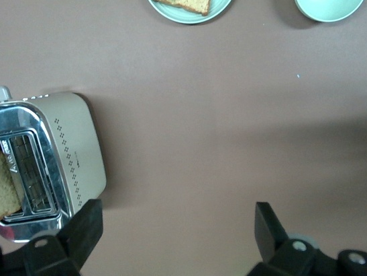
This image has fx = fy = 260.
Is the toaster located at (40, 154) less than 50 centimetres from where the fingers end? Yes.
